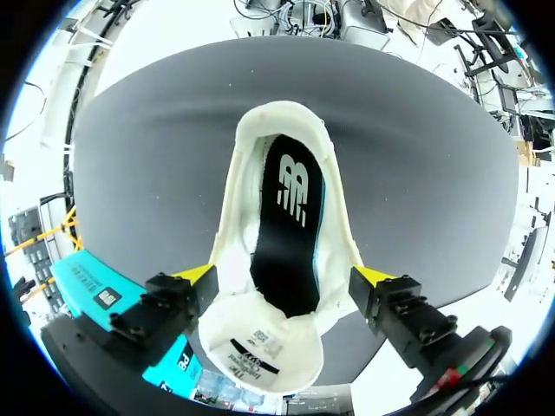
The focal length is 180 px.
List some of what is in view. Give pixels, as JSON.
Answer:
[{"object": "white tongue", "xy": [261, 342]}, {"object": "black printed insole", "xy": [290, 235]}]

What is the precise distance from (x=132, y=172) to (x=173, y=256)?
0.476 feet

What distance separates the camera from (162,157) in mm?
201

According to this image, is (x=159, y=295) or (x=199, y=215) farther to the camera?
(x=199, y=215)

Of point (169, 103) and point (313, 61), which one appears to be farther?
point (169, 103)

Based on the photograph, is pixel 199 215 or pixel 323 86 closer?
pixel 323 86

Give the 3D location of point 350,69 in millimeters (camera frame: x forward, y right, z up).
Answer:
(162, 82, 160)

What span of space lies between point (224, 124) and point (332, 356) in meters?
0.42

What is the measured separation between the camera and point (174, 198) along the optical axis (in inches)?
8.26

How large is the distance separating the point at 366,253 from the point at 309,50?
26.0 centimetres

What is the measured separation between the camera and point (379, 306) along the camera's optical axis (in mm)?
65

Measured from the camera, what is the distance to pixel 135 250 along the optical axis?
23.7 centimetres

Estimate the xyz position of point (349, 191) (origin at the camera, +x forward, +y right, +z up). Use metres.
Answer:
(0.191, 0.075, 0.014)

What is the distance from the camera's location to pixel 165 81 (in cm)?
17.9

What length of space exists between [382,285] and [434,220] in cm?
20.2

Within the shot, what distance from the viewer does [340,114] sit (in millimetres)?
175

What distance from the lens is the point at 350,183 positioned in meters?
0.19

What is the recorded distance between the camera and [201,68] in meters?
0.17
